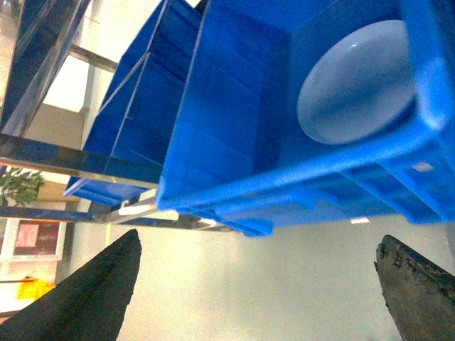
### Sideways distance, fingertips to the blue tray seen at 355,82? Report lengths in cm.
Seen from the wrist camera, the blue tray seen at 355,82 is offset from the fingertips by 16.4 cm right.

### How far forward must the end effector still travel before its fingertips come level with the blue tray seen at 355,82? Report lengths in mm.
The along-axis distance from the fingertips to the blue tray seen at 355,82 works out to 352 mm.

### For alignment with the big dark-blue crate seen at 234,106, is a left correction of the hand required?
yes

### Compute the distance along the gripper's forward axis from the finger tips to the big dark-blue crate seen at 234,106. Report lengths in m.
In the pointing direction, the distance still to close between the jaws and the big dark-blue crate seen at 234,106 is 0.421 m.

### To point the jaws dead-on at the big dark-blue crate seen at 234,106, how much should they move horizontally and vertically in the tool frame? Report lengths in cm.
In the end effector's frame, pointing the fingers straight at the big dark-blue crate seen at 234,106 calls for a shift of 1.2 cm left and 7.3 cm down.

